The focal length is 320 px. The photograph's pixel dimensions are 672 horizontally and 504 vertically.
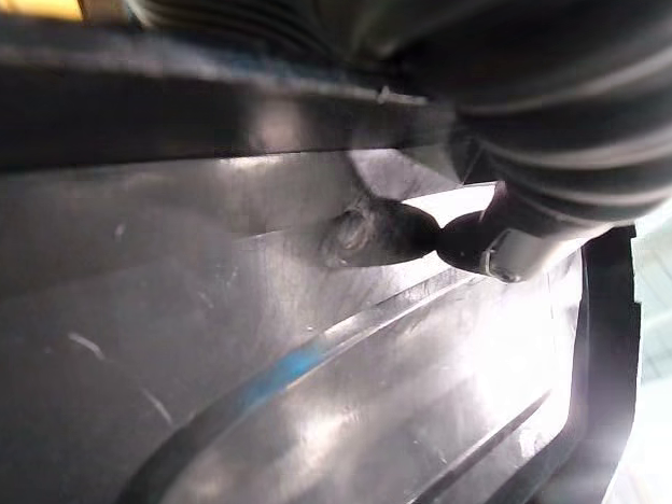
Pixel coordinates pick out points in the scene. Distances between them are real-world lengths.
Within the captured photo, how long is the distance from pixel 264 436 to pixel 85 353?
45 millimetres

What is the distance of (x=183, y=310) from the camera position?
2.53 inches

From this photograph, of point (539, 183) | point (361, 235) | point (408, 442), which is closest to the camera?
point (539, 183)

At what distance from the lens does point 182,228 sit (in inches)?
2.49

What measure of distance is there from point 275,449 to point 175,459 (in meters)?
0.027

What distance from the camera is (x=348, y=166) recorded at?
8.4cm

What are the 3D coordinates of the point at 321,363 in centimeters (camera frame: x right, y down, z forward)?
(-0.4, 3.3, 9.6)

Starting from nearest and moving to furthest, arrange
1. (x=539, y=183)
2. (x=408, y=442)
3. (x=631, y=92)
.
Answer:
(x=631, y=92)
(x=539, y=183)
(x=408, y=442)

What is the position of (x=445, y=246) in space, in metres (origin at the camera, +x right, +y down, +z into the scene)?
(0.037, -0.002, 0.109)

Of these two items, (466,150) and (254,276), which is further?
(466,150)

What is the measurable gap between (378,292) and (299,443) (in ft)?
0.162

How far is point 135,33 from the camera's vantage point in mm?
36

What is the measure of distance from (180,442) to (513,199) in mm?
91

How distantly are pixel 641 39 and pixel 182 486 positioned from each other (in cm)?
10.4

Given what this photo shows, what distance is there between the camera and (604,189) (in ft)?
0.196

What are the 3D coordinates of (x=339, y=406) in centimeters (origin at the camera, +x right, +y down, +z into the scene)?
(0.1, 5.0, 10.5)

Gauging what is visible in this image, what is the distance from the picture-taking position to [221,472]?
0.246ft

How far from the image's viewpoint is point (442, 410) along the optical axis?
134 millimetres

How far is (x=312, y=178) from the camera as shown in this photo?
78mm

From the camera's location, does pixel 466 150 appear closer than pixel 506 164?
No

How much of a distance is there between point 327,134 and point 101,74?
0.038 m

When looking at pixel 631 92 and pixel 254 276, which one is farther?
pixel 254 276

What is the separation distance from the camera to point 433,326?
0.407 feet
